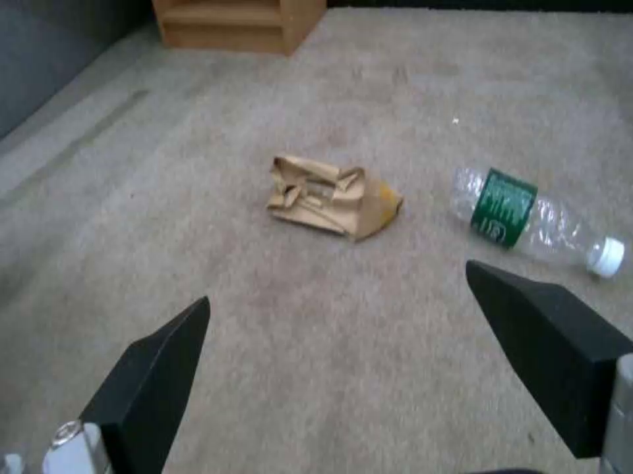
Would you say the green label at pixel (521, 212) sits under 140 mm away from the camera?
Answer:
no
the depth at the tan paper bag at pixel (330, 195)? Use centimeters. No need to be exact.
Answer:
~41 cm
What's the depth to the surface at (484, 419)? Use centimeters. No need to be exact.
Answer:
~28 cm
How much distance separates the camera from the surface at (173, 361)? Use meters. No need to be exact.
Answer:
~0.10 m
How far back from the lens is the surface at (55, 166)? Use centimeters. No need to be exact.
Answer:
~59 cm
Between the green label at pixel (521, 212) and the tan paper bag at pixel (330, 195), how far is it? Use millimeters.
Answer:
~216 mm
